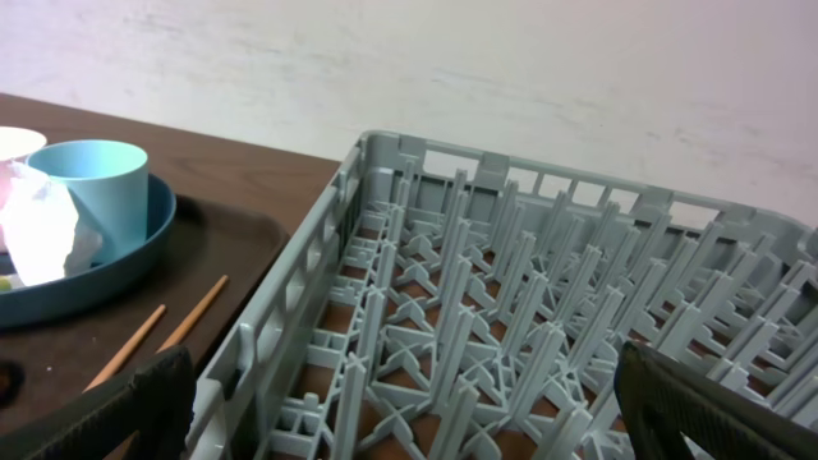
Query: How far ahead of the fingertips, in the direction they point, is the blue bowl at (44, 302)? [inches]
Result: 5.6in.
Query: The blue bowl is to the right of the end effector, true? True or false?
Result: False.
